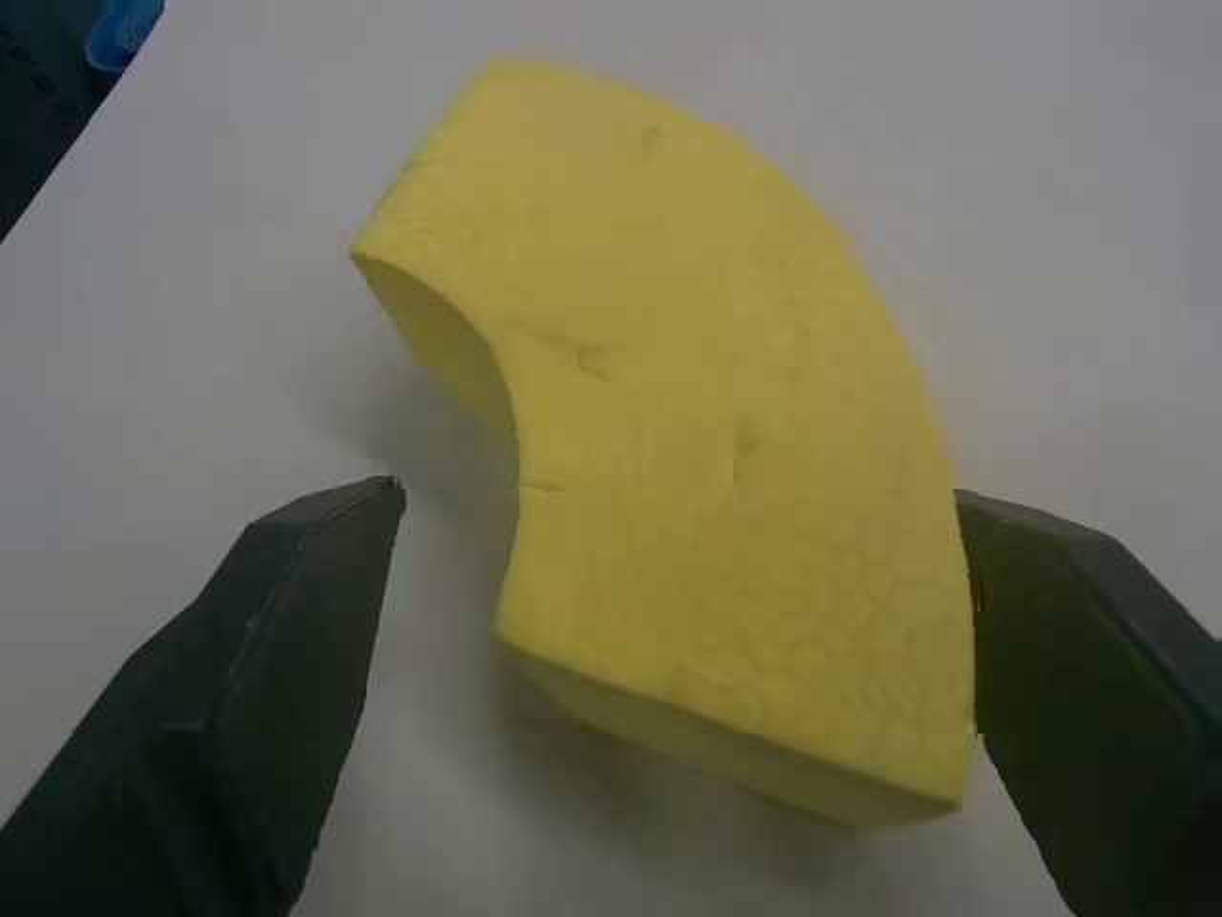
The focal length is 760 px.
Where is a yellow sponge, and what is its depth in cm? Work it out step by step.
Pixel: (728, 499)
Edges: (519, 516), (915, 365)
Span in pixels = √((915 − 519)² + (516 − 365)²) = 424 px
True span ≈ 4.5 cm
Distance from the camera = focal length × true span ÷ span in pixels = 760 × 4.5 ÷ 424 = 8.1 cm
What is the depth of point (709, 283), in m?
0.087
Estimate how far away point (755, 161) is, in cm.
9.6
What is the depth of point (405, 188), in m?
0.100
